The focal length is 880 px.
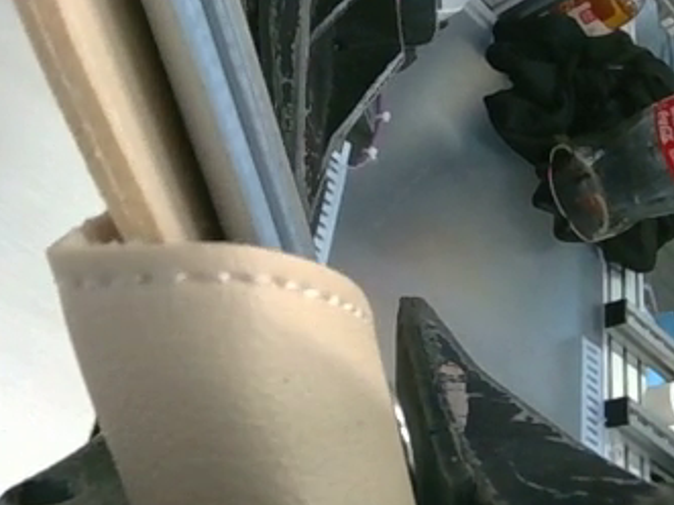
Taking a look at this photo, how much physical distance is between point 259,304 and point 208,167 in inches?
0.60

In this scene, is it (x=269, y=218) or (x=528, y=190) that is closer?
(x=269, y=218)

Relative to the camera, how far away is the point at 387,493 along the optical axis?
0.258ft

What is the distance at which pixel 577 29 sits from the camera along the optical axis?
92.7 cm

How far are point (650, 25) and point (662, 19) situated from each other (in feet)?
0.265

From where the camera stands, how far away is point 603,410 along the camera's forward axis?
0.873 metres

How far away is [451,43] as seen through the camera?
34.79 inches

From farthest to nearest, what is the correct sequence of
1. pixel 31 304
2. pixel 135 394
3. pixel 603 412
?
1. pixel 603 412
2. pixel 31 304
3. pixel 135 394

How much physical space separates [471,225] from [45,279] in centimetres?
42.8

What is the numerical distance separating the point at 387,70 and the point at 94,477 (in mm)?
155

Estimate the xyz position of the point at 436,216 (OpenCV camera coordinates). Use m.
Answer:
(0.088, -0.032, 0.774)

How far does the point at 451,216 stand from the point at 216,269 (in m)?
0.729

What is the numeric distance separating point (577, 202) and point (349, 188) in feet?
0.989

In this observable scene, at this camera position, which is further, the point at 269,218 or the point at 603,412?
the point at 603,412

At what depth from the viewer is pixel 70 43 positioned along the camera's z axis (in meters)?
0.069

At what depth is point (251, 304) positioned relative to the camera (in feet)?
0.238

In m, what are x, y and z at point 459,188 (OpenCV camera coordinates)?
(0.113, -0.060, 0.812)

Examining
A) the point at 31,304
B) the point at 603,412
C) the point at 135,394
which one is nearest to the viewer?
the point at 135,394

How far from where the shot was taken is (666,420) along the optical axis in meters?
0.933

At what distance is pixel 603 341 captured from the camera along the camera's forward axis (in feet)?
3.004

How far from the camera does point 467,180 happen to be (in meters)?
0.828

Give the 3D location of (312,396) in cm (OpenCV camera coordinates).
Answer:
(-0.2, 1.2, 7.4)

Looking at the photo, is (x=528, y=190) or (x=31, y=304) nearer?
(x=31, y=304)
